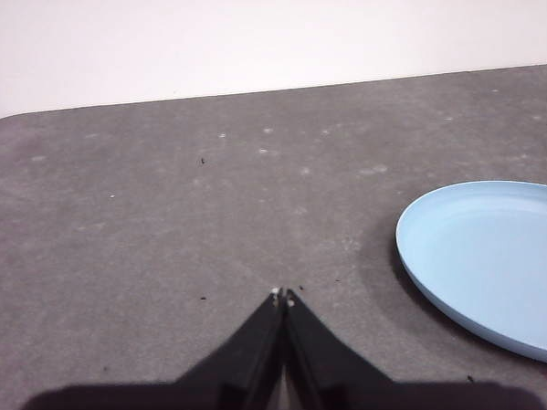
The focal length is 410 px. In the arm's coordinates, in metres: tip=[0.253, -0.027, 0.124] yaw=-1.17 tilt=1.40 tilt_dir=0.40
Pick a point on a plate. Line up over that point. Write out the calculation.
Plate: pixel (495, 259)
Spot straight below the gripper: below the image
Offset right in the image ≈ 0.159 m
Offset up in the image ≈ 0.160 m
Image right, in the arm's axes = (cos(yaw), sin(yaw)) = (cos(-1.17), sin(-1.17)) = (0.390, -0.921)
Image up, in the arm's axes = (-sin(yaw), cos(yaw)) = (0.921, 0.390)
Move = offset right × image right + offset up × image up = 0.159 × (0.390, -0.921) + 0.160 × (0.921, 0.390) = (0.209, -0.084) m
Target = tip + move = (0.253, -0.027) + (0.209, -0.084) = (0.462, -0.111) m
Distance to move = √(0.209² + (-0.084)²) = 0.225 m
Lined up already (within 0.02 m)? 0.225 ≥ 0.02, so no
